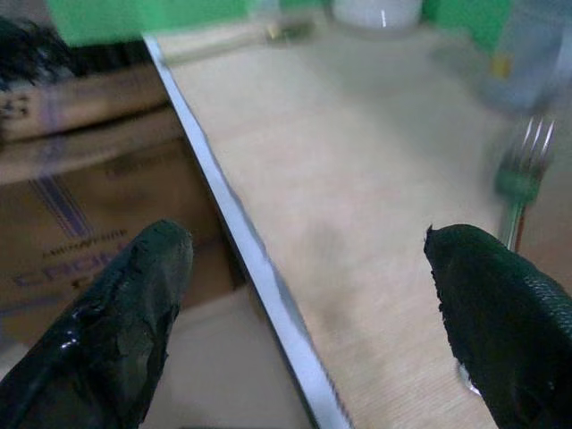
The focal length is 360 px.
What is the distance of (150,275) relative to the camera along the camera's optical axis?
7.4 centimetres

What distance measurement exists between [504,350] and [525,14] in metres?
0.28

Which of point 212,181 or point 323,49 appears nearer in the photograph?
point 212,181

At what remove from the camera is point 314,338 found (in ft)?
0.55

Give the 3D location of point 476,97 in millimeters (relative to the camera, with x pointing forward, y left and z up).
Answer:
(315, -166, 99)

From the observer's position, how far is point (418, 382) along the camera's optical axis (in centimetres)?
15.2

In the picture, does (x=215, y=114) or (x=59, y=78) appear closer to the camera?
(x=215, y=114)

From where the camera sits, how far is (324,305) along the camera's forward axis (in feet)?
0.59

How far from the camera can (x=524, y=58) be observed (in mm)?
260

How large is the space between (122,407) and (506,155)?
0.893 feet

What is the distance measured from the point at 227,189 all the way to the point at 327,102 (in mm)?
137

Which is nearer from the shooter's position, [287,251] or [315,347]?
[315,347]

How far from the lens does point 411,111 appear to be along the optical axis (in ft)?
1.00

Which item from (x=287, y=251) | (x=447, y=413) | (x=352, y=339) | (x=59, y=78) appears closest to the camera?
(x=447, y=413)

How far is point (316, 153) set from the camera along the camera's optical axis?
0.883ft

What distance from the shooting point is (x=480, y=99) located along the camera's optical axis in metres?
0.31

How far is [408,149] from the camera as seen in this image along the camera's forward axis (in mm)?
267

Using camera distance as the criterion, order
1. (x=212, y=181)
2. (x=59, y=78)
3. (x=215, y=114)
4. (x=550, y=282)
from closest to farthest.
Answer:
1. (x=550, y=282)
2. (x=212, y=181)
3. (x=215, y=114)
4. (x=59, y=78)

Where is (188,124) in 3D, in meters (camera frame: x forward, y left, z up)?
(0.307, 0.085, 0.073)

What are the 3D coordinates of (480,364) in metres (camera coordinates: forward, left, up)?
(0.075, -0.041, -0.032)

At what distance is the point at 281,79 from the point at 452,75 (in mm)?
166

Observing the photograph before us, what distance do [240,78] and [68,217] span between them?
43.3cm

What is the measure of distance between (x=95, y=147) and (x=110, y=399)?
620 millimetres
